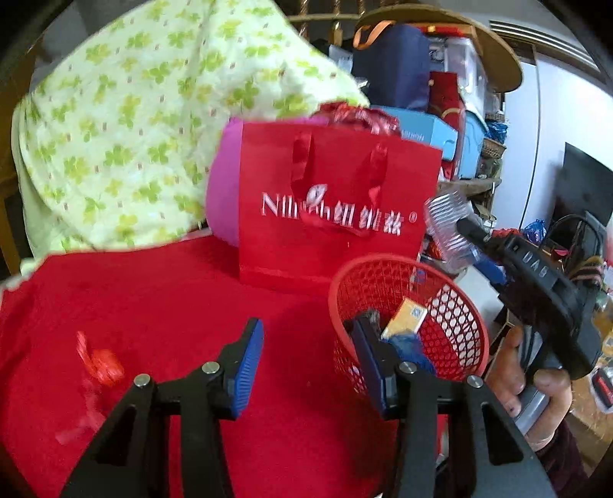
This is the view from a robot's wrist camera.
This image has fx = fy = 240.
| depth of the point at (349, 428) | 26.0 cm. |
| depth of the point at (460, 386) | 6.6 cm. |
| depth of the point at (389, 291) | 39.3 cm. |
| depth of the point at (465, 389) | 6.1 cm. |
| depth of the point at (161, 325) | 38.6 cm. |
